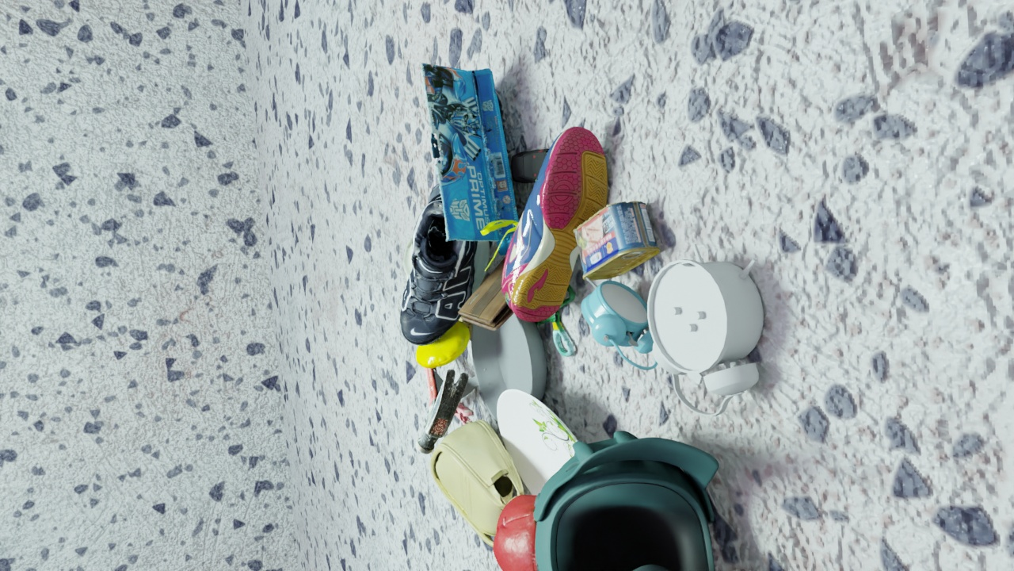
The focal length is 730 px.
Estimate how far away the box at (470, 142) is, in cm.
97.2
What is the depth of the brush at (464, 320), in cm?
116.2
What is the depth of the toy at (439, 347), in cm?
111.1
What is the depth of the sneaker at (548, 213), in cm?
87.2
